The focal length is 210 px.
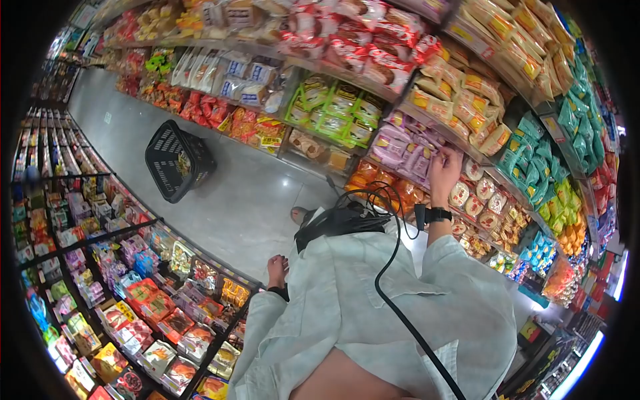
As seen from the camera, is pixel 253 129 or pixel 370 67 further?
pixel 253 129

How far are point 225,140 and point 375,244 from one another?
1432 millimetres

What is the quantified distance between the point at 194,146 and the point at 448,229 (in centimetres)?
150.8

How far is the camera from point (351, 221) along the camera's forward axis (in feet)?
1.633

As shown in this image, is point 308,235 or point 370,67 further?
point 308,235

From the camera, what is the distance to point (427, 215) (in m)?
0.476

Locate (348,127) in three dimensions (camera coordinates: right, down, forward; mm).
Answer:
(83, -215, 582)

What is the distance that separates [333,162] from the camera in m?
0.839

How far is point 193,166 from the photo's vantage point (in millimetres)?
1065

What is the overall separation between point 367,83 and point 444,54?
0.652 feet

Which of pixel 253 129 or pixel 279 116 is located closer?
pixel 279 116

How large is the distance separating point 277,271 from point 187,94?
0.969 metres

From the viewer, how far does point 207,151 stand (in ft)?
4.672

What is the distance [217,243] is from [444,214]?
1636 millimetres

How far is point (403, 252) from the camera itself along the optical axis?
0.420 m

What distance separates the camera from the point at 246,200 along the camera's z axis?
149.8cm

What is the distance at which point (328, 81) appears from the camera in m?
0.549

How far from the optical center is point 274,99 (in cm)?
58.5

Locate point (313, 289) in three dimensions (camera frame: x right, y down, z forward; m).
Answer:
(-0.012, 0.155, 0.330)

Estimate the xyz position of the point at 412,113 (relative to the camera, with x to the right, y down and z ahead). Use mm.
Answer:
(219, -206, 422)

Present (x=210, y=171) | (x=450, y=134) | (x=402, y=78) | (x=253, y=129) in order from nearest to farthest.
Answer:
(x=402, y=78) < (x=450, y=134) < (x=253, y=129) < (x=210, y=171)

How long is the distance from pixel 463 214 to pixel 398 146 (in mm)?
357

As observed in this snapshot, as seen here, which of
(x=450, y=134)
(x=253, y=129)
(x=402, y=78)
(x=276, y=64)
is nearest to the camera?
(x=402, y=78)
